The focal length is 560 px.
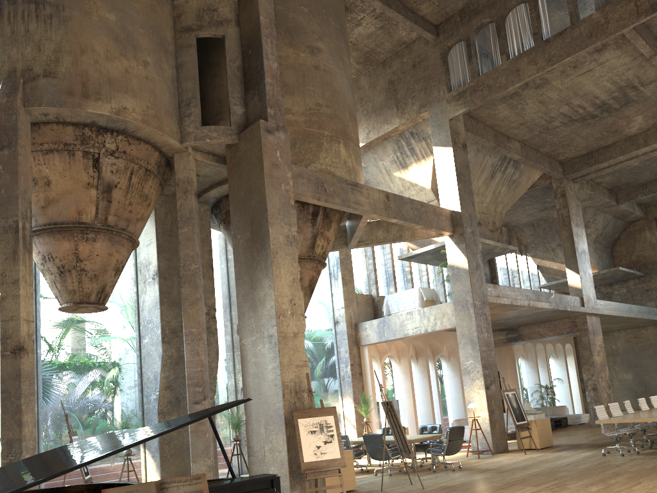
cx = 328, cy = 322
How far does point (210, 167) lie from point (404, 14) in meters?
7.24

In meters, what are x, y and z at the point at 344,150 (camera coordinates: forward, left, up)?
(12.50, -0.36, 3.82)

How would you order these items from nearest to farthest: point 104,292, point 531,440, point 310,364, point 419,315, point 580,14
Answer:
1. point 104,292
2. point 531,440
3. point 419,315
4. point 580,14
5. point 310,364

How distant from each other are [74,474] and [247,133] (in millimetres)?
34396

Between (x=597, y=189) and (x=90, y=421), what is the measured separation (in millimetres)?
37429

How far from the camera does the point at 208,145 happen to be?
10.3 m

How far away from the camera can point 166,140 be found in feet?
32.0

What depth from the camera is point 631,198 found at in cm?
2357

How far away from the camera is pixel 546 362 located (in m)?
25.7

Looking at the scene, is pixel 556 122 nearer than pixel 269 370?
No

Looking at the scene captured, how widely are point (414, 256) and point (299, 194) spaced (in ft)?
26.9

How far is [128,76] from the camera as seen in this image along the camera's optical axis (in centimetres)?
911

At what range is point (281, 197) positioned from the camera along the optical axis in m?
9.64

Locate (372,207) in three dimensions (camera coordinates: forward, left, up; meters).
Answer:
(12.67, -0.99, 2.60)

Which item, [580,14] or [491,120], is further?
[580,14]

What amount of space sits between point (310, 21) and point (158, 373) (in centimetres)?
835

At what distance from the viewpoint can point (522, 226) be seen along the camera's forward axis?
1015 inches

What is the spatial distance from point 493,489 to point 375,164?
1183cm

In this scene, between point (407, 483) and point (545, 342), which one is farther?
point (545, 342)

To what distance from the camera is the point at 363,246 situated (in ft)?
49.9

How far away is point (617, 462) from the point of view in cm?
1058

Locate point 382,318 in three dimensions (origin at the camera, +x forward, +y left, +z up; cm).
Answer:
(1709, -162, 12)

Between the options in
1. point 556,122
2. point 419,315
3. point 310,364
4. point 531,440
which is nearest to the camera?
point 531,440
